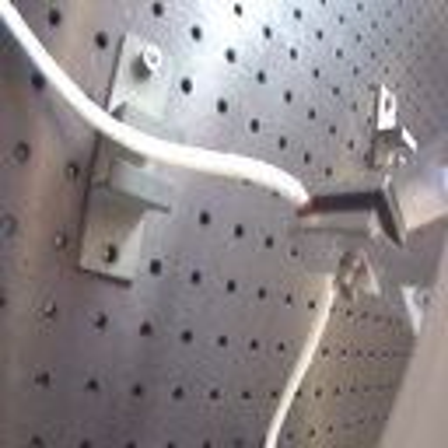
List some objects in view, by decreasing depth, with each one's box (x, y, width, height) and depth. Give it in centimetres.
small metal bracket: [371, 84, 45, 84]; 30.4 cm
small metal bracket: [80, 35, 102, 245]; 14.3 cm

